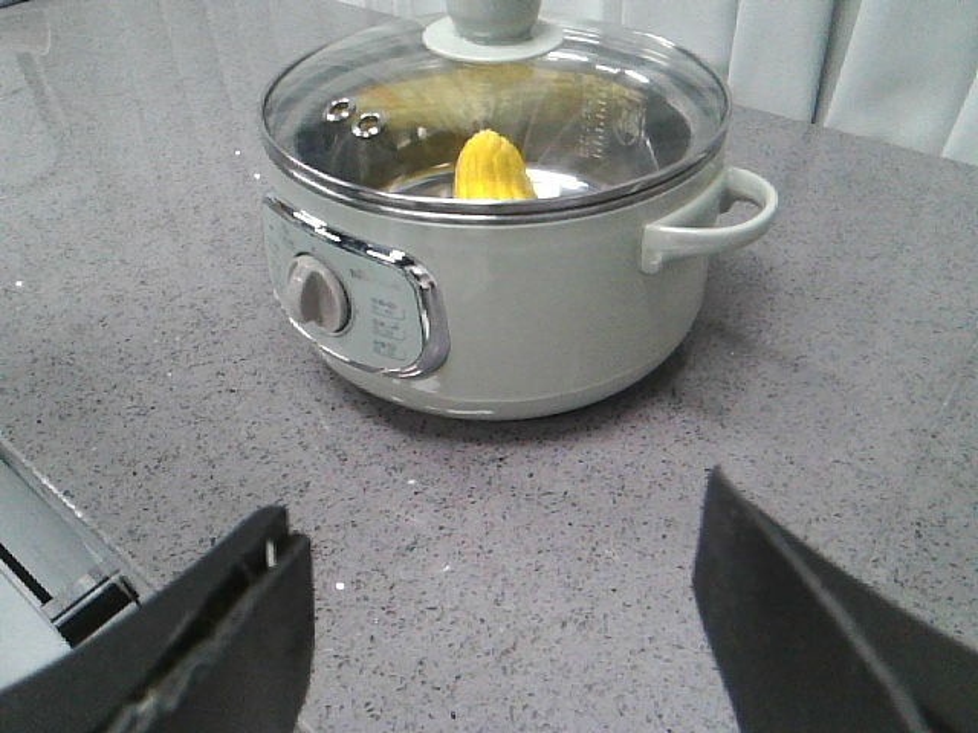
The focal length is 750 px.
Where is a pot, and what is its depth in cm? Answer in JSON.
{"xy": [477, 309], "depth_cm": 33.0}
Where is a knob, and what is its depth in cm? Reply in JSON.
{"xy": [314, 297], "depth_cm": 35.0}
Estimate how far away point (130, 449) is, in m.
0.401
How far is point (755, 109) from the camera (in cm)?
70.8
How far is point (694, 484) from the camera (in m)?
0.374
